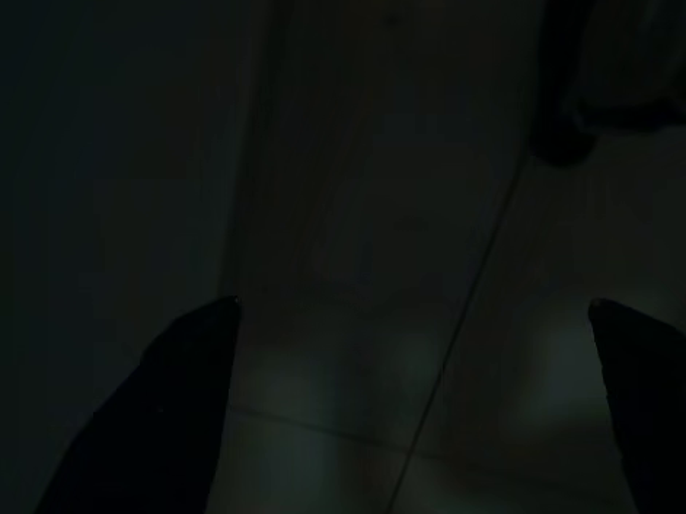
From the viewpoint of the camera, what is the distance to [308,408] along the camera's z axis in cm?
73.8

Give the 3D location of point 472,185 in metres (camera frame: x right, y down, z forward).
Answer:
(0.133, -0.073, 0.596)

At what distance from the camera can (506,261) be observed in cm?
63.3

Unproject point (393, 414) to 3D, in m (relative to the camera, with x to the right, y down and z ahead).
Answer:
(0.064, 0.197, 0.730)

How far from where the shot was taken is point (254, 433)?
2.509 feet

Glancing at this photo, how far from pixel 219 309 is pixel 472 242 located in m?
0.54

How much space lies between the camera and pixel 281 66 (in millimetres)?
560

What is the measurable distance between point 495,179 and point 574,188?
84mm

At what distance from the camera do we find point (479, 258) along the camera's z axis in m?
0.63

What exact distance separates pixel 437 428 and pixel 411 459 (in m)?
0.06

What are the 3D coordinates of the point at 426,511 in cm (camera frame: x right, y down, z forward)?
(11.5, 35.2, 80.2)

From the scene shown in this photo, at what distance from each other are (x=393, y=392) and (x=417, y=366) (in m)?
0.05

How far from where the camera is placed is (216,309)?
0.11 m

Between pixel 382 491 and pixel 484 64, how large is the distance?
56.4 centimetres

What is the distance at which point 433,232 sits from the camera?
624 millimetres

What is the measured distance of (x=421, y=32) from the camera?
0.54 meters

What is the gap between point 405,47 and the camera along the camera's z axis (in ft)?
1.79
